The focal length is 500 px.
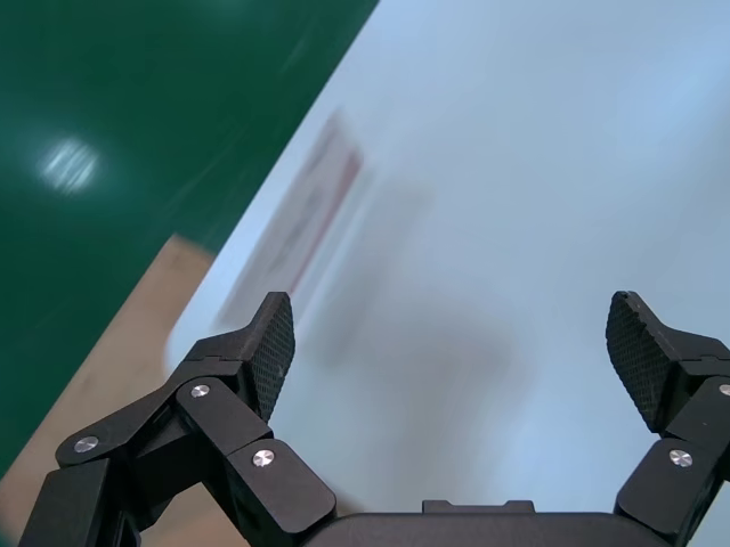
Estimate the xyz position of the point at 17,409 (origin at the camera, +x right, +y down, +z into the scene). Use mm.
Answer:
(-281, 111, 428)

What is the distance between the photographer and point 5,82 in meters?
0.47

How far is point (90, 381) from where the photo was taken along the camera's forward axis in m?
0.43

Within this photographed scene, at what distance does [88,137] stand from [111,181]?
0.05 metres

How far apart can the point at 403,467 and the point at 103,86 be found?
1.381 feet

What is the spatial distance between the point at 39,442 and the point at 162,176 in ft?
0.79

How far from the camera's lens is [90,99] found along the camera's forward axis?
0.46m

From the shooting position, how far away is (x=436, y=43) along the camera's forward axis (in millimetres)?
448

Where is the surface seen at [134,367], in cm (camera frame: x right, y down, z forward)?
(-18.9, 7.8, 42.6)

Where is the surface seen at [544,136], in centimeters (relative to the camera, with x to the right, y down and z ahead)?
(16.0, -12.2, 42.8)

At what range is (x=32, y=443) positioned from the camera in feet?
1.39

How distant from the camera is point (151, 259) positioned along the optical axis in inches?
17.51

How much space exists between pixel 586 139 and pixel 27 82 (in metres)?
0.50

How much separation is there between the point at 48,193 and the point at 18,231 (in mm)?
40

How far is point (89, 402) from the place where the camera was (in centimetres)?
42.3

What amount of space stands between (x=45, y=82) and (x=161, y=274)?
0.20 m

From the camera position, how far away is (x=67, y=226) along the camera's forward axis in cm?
44.7

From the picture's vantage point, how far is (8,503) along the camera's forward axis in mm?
418
